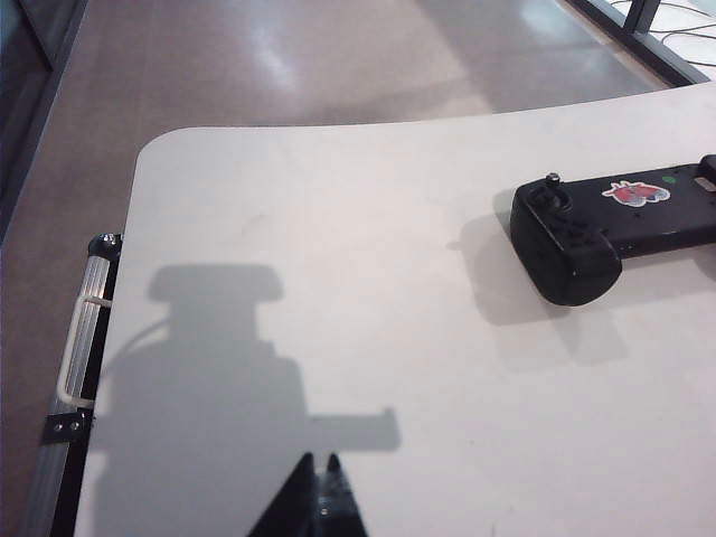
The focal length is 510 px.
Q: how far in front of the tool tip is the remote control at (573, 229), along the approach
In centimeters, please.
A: ~25.5 centimeters
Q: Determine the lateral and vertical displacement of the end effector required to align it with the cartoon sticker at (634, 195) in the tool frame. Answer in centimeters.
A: 21.6 centimeters to the right and 6.3 centimeters down
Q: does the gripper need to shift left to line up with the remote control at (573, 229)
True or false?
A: False
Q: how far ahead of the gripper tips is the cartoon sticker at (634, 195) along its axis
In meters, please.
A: ~0.316 meters
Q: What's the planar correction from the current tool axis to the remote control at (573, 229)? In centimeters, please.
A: 14.8 centimeters to the right and 6.6 centimeters down
